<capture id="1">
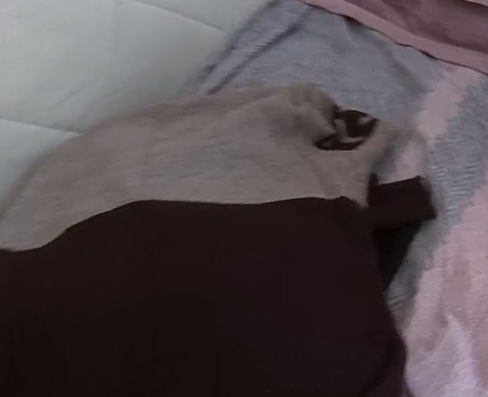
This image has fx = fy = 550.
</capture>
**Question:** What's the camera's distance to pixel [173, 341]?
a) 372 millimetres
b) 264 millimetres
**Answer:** a)

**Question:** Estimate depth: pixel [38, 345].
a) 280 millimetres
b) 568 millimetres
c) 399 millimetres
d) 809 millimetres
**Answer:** c)

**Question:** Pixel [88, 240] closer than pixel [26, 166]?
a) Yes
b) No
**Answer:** a)

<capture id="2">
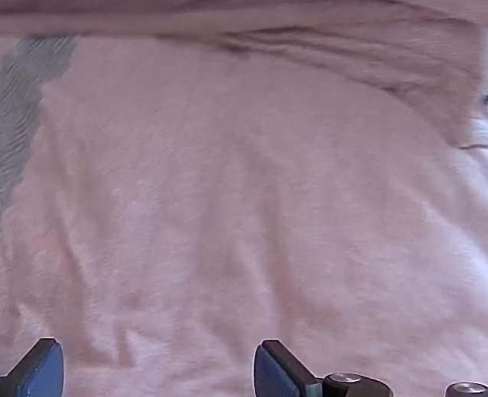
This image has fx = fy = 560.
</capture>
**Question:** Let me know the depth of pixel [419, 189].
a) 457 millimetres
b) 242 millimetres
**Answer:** a)

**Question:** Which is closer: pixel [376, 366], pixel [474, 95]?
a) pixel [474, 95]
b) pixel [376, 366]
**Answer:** b)

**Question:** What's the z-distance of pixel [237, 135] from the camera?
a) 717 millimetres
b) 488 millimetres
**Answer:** b)

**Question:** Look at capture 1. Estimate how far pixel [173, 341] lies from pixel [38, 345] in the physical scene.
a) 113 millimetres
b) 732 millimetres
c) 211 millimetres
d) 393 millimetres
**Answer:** a)

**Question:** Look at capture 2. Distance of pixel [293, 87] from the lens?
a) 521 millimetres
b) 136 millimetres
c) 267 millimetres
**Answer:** a)

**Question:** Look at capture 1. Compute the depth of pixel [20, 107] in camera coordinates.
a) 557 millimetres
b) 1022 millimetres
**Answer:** a)

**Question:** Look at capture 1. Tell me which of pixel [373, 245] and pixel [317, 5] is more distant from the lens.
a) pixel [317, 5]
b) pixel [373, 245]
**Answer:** a)

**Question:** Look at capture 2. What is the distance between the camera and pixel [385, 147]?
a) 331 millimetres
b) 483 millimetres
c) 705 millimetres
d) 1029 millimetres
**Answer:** b)

